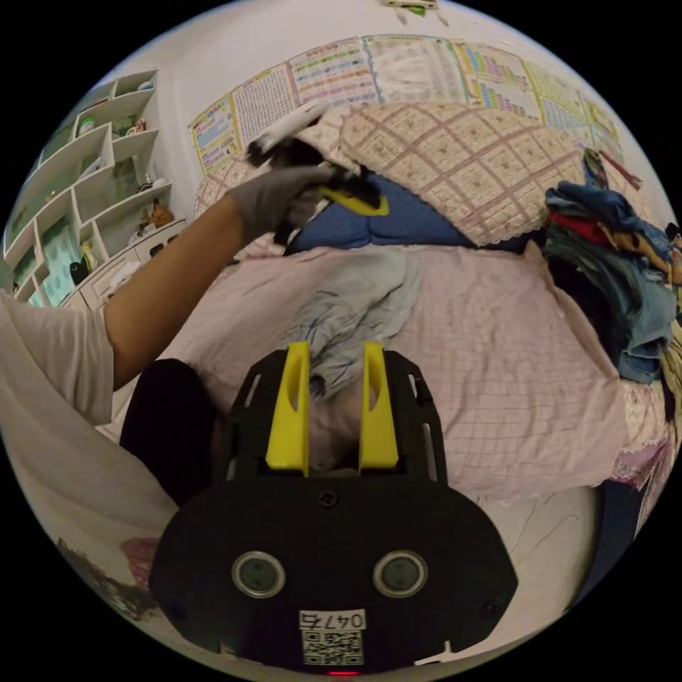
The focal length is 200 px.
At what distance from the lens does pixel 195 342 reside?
17.89 inches

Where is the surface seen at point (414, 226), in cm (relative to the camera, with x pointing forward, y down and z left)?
(58.2, -40.6, -24.3)

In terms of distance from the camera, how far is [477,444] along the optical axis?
197 millimetres

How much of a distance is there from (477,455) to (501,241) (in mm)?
669

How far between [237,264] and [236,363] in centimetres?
72.4

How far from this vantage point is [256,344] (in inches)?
15.24

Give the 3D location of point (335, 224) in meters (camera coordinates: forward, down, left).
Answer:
(0.666, -0.452, 0.029)

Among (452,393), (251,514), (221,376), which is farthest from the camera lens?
(221,376)

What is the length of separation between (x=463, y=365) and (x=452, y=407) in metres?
0.07

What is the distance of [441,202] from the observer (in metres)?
0.49

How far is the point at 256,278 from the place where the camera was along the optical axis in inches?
25.56

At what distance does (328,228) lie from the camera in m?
0.68

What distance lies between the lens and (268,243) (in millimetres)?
749

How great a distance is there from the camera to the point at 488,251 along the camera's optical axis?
1.709ft

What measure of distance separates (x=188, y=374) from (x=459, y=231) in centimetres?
85.3

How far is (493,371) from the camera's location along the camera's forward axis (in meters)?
0.24

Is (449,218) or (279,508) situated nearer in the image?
(279,508)

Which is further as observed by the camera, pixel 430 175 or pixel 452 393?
pixel 430 175

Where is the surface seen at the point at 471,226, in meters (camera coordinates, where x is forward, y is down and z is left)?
(0.495, -0.382, -0.413)

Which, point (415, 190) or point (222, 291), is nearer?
point (415, 190)

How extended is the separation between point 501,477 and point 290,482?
27.1 cm

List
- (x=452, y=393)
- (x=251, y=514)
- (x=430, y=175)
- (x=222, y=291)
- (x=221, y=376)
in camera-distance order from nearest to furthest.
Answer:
(x=251, y=514)
(x=452, y=393)
(x=221, y=376)
(x=430, y=175)
(x=222, y=291)

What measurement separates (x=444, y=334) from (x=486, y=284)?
22.9cm
